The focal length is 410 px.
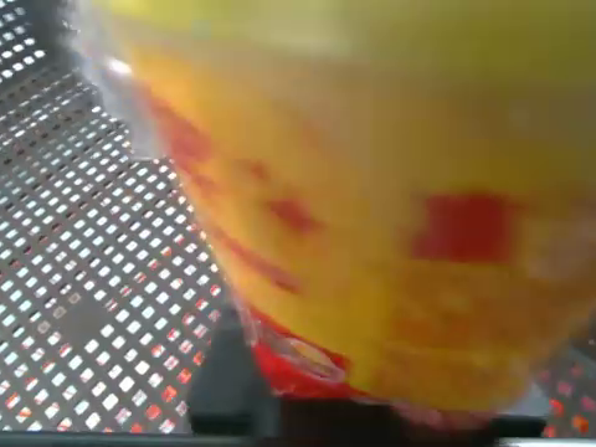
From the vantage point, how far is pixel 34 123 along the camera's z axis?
328 millimetres

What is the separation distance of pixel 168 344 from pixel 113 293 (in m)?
0.05

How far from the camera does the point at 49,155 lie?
1.015ft

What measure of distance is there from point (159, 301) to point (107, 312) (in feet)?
0.10

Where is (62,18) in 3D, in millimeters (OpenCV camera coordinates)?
(-201, -176, 352)

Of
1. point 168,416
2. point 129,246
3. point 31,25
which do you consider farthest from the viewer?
point 31,25

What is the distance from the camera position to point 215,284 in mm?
235

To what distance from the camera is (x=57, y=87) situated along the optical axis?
349 mm

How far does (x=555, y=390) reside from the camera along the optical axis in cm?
18.6

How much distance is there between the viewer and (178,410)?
199mm

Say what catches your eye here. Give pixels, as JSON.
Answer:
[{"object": "basket mesh", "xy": [25, 286]}, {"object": "can", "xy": [410, 211]}]

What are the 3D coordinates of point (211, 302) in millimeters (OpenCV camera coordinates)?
(-48, 44, 229)

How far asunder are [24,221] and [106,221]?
59mm

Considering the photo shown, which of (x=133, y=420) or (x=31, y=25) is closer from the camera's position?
(x=133, y=420)

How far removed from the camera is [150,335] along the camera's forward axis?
222 millimetres

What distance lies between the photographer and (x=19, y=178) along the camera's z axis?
29.7cm

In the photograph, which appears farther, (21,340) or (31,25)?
(31,25)

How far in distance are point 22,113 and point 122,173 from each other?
11.9 cm
